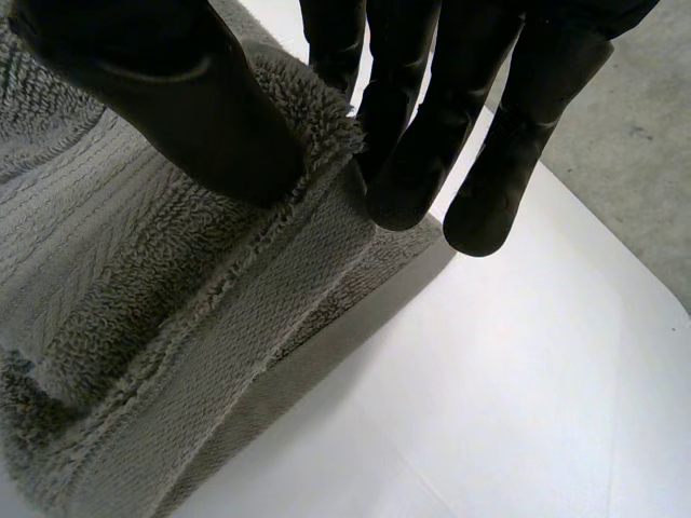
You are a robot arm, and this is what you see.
**Question:** Which of the point at [554, 418] and the point at [640, 296] is at the greater distance from the camera?
**Answer:** the point at [640, 296]

**Question:** How far is the point at [617, 158] from where the picture was taken in centimeters? A rough figure will do.
**Answer:** approximately 56 cm

**Question:** Tell me how far into the scene the point at [561, 307] sits, measured from the camera. (Unit: centimeters) A rough figure will do.
**Answer:** approximately 35 cm

**Question:** Is the camera more than 9 cm away from the point at [225, 457]?
**Answer:** yes

**Question:** Compute the norm of the vector from the point at [381, 377] to the point at [561, 307]. (Unit: centimeters) A rough figure will do.
**Answer:** approximately 22 cm

